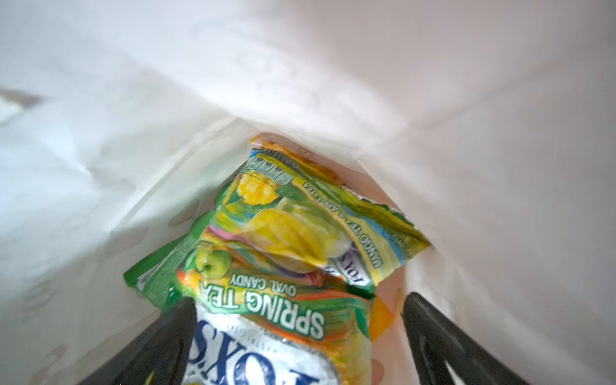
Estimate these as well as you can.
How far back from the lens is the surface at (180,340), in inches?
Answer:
~3.3 in
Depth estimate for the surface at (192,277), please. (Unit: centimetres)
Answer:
~11.8 cm
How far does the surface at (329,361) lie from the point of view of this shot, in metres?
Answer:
~0.102 m
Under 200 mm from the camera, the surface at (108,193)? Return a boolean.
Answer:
true
